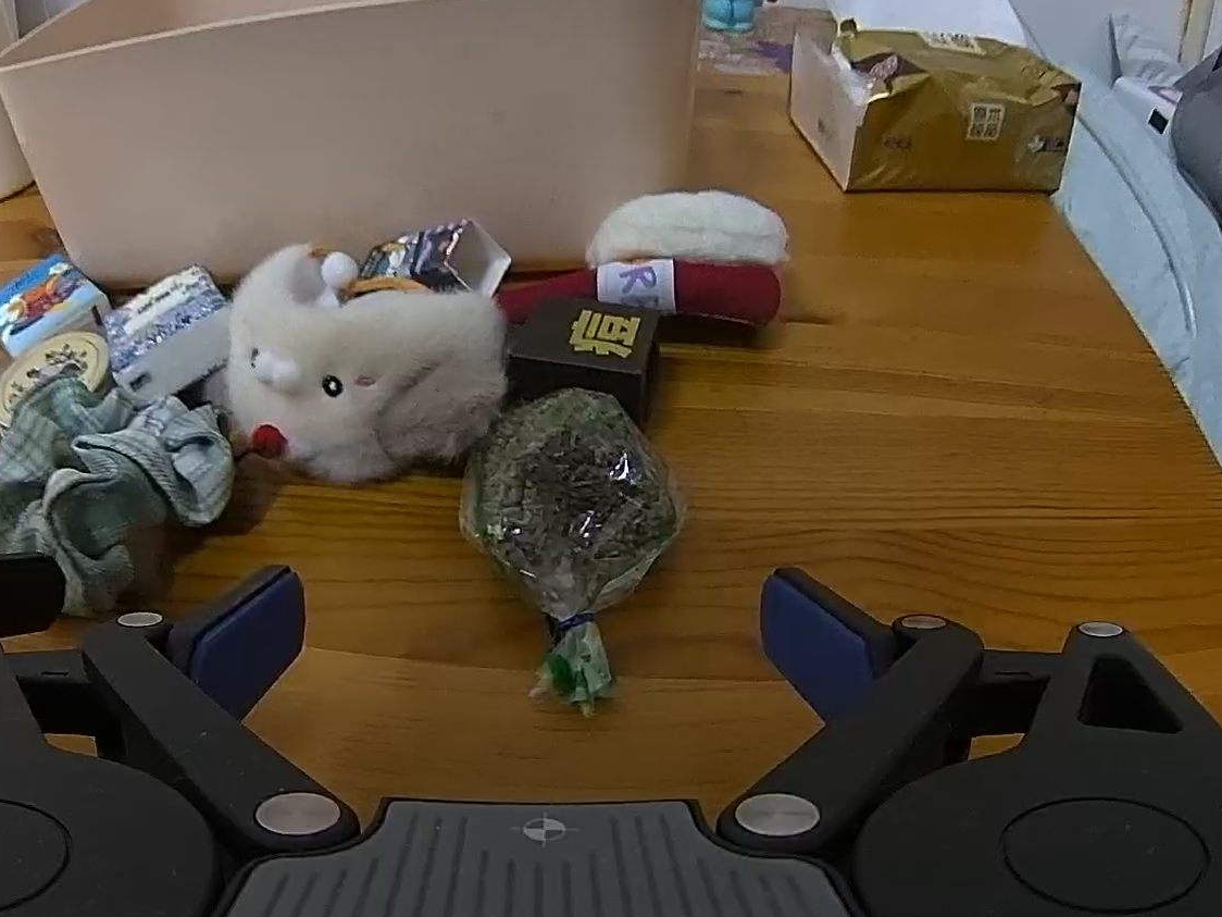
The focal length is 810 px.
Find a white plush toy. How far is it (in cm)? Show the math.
Location: (377, 383)
Opposite edges: (331, 480), (384, 290)
Apparent size = √((384 − 331)² + (480 − 290)²) = 197 px
Actual size ≈ 5.6 cm
Depth = focal length × actual size / apparent size = 810 × 5.6 / 197 = 23.0 cm
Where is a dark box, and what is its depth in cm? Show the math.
Location: (589, 344)
Opposite edges: (509, 341), (656, 369)
Apparent size = √((656 − 509)² + (369 − 341)²) = 150 px
Actual size ≈ 4.2 cm
Depth = focal length × actual size / apparent size = 810 × 4.2 / 150 = 22.7 cm
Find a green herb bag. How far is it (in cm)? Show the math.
Location: (571, 500)
Opposite edges: (510, 579), (681, 504)
Apparent size = √((681 − 510)² + (579 − 504)²) = 187 px
Actual size ≈ 4.6 cm
Depth = focal length × actual size / apparent size = 810 × 4.6 / 187 = 19.9 cm
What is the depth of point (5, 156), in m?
0.415
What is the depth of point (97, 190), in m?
0.276
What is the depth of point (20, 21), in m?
0.636
